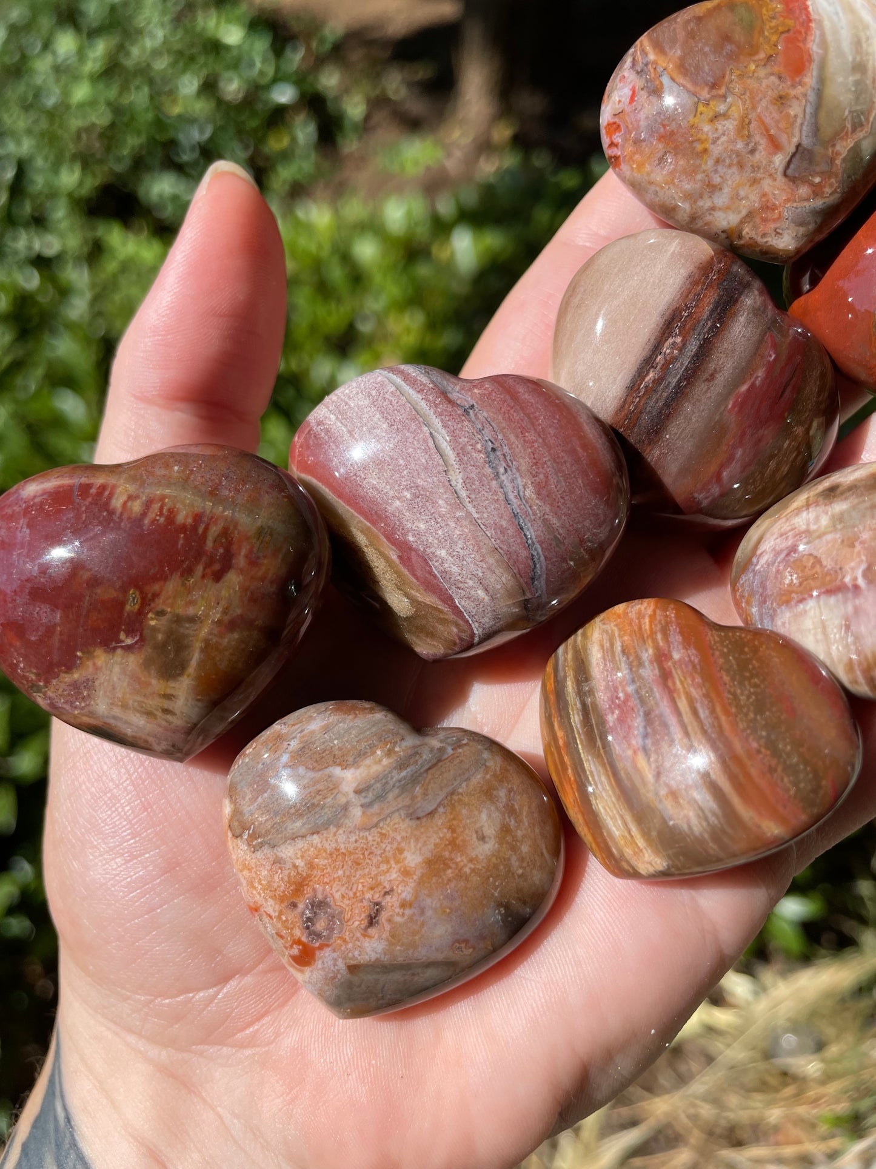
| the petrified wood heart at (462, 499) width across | 0.042 m |
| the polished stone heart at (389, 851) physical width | 0.040 m |
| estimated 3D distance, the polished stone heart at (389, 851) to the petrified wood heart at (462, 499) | 0.043 m |
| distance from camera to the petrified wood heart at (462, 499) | 0.189 m |
